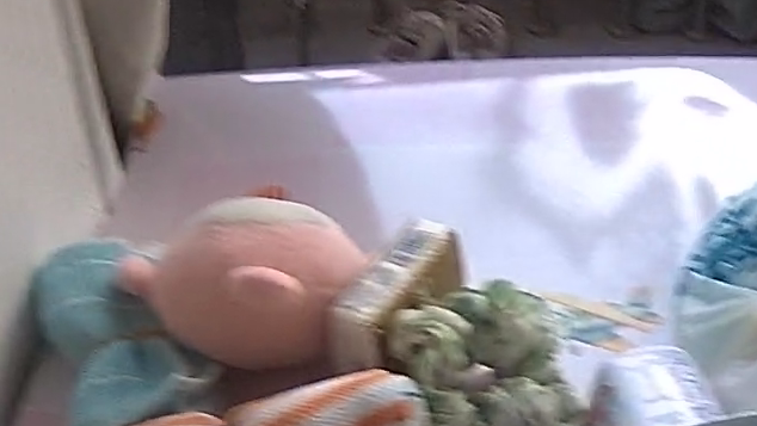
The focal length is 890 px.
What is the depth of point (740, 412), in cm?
30.6
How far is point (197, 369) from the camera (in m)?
0.38
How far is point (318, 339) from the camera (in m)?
0.38
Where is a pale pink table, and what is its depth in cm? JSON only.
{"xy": [453, 143], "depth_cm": 55.6}
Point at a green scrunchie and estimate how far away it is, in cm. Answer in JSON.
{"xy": [482, 382], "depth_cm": 35.7}
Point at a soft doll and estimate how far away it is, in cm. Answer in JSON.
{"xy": [250, 292], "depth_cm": 36.4}
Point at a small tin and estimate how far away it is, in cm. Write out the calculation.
Pixel: (405, 275)
Edges: (329, 355), (456, 233)
Size in pixels = √((456 - 329)² + (355 - 233)²) = 176 px
Physical size ≈ 7.8 cm
Distance = focal length × physical size / size in pixels = 890 × 7.8 / 176 = 39.4 cm
